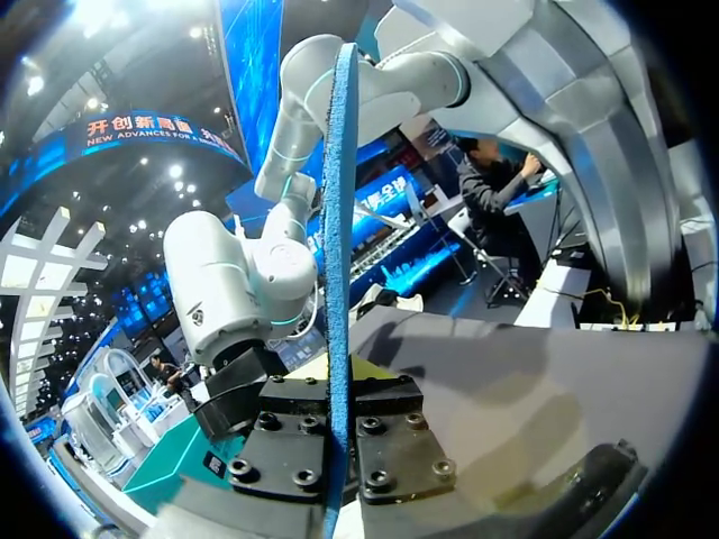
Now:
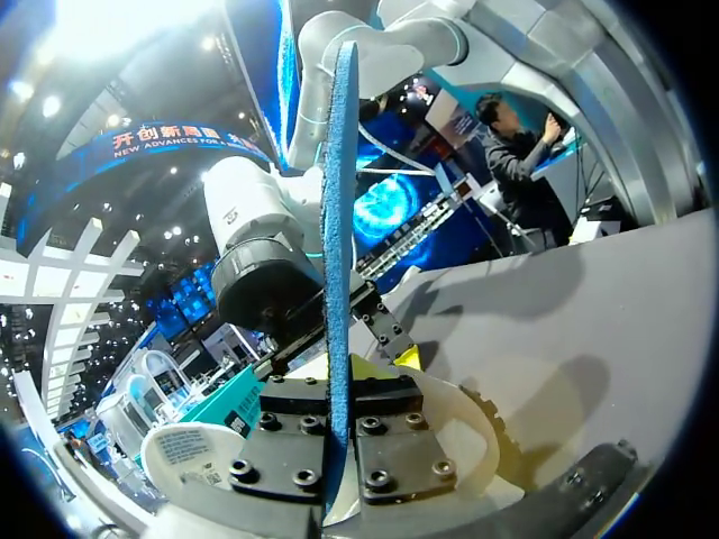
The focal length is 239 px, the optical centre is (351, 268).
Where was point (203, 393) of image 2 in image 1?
[165, 395]
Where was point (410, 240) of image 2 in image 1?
[374, 255]
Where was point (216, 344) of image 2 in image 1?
[176, 342]
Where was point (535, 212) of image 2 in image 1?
[503, 243]
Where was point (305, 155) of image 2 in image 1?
[273, 186]
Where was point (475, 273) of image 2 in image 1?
[439, 329]
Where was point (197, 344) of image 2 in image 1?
[157, 341]
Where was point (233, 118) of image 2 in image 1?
[208, 112]
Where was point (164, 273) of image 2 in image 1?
[127, 267]
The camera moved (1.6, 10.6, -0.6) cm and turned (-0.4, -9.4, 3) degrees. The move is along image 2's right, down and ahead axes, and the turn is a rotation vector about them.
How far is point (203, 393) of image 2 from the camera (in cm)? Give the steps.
In image 1: (165, 395)
Lens distortion: too large to triangulate
Estimated depth ≈ 385.6 cm
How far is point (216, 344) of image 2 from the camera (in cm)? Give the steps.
In image 1: (176, 342)
Lens distortion: too large to triangulate
Estimated depth ≈ 513.0 cm
